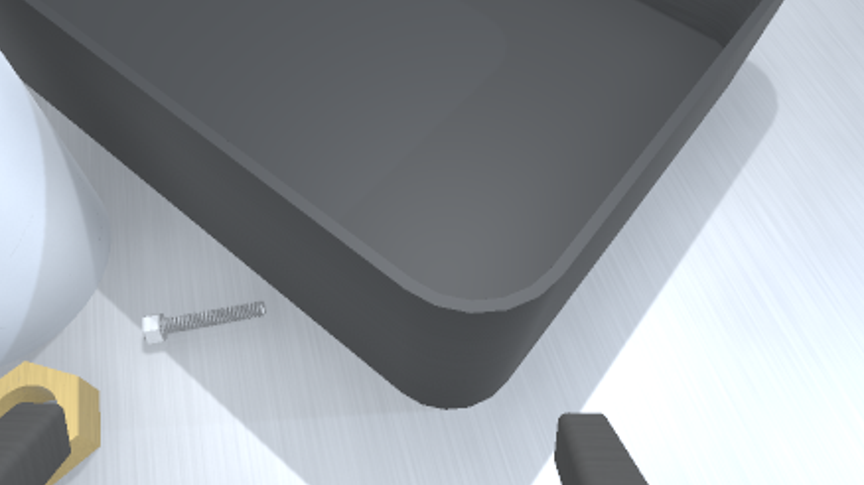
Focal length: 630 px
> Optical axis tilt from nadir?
Approximately 29 deg
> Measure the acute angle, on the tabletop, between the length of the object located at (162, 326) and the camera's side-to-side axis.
Approximately 13 deg
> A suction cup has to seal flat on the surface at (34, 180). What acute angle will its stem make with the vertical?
Approximately 89 deg
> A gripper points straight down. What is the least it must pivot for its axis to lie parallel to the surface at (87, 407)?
Approximately 1 deg
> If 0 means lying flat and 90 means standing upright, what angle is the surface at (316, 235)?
Approximately 89 deg
